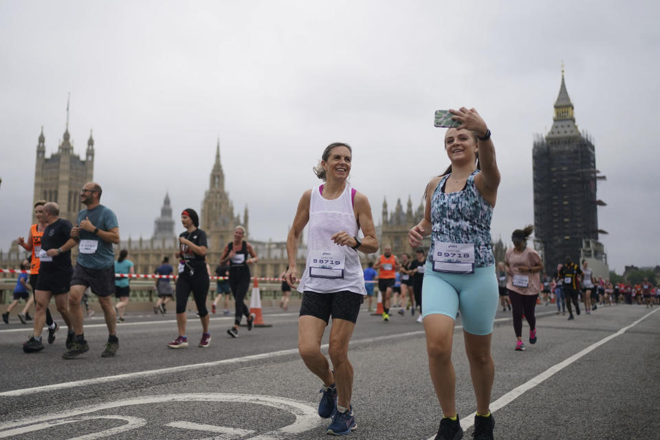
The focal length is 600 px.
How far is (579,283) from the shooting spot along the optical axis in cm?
1808

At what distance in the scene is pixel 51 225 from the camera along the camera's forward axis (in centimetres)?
751

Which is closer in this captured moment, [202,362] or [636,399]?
[636,399]

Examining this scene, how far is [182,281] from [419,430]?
16.5 ft

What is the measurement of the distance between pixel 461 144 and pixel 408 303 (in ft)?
63.1

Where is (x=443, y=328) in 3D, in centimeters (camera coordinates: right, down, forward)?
(59, 57, 317)

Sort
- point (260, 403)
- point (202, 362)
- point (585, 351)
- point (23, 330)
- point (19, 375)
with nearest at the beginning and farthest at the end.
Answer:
1. point (260, 403)
2. point (19, 375)
3. point (202, 362)
4. point (585, 351)
5. point (23, 330)

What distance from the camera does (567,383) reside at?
5.54m

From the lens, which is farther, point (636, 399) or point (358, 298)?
point (636, 399)

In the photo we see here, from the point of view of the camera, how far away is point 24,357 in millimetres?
6836

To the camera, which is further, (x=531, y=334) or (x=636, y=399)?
(x=531, y=334)

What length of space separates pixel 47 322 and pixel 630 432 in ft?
24.1

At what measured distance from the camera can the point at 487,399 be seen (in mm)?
3412

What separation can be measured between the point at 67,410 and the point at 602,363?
5.81 metres

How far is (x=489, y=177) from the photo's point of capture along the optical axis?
3.28 meters

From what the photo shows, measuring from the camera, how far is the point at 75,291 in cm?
684

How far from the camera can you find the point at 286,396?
4.70 metres

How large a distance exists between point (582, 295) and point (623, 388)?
2485 cm

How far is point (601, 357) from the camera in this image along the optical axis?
7664mm

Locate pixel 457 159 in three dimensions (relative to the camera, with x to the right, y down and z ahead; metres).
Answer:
(0.75, -0.35, 3.55)

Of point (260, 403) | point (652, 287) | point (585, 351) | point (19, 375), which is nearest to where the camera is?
point (260, 403)

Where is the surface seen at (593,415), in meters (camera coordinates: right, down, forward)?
(1.85, 1.37, 4.22)

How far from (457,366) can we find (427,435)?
3120 millimetres
